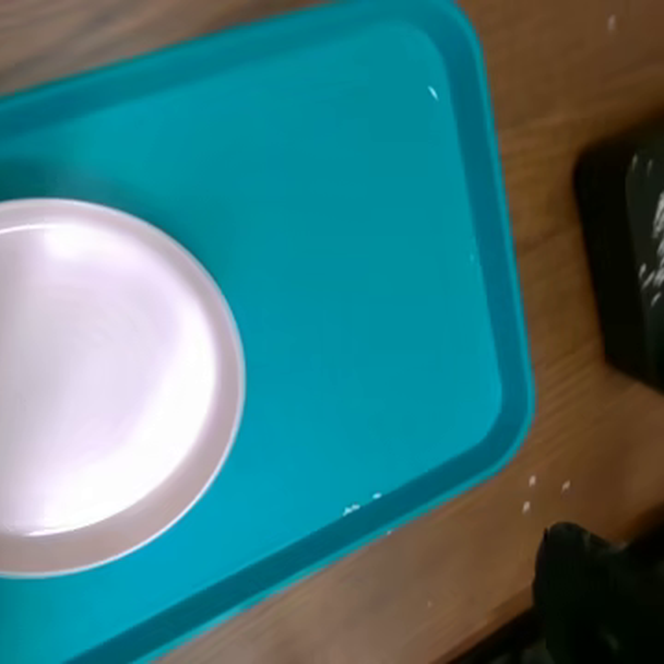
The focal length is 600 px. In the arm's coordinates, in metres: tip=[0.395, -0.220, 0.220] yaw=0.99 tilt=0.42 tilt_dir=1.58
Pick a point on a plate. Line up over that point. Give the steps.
Plate: pixel (35, 386)
Spot straight below the gripper: (96, 307)
Offset right in the image: about -0.031 m
Offset up in the image: about -0.037 m
Image right, in the arm's axes = (cos(yaw), sin(yaw)) = (cos(0.99), sin(0.99)) = (0.549, 0.836)
Image up, in the arm's axes = (-sin(yaw), cos(yaw)) = (-0.836, 0.549)
Move = offset right * image right + offset up * image up = -0.031 * (0.549, 0.836) + (-0.037) * (-0.836, 0.549) = (0.014, -0.046) m
Goal = tip + move = (0.395, -0.220) + (0.014, -0.046) = (0.409, -0.266) m
Length of the move = sqrt(0.014^2 + (-0.046)^2) = 0.048 m
Lined up before the move (within 0.02 m)? 0.048 >= 0.02, so no
